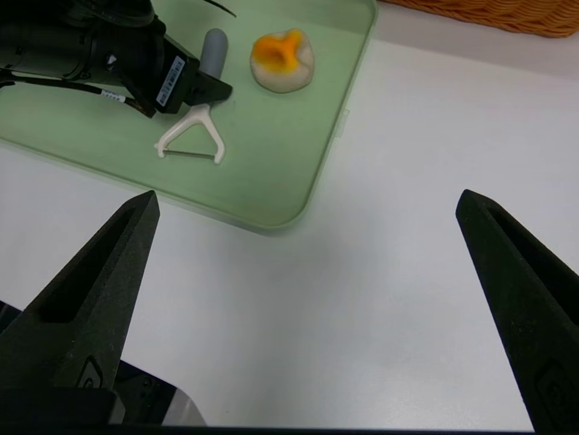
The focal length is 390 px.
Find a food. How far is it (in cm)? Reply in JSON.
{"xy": [281, 55], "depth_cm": 34.7}
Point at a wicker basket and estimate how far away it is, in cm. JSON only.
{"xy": [555, 19], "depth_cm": 33.4}
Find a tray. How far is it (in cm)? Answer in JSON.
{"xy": [67, 124], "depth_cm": 41.2}
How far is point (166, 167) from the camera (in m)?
0.38
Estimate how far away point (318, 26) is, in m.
0.40
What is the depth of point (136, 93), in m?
0.32
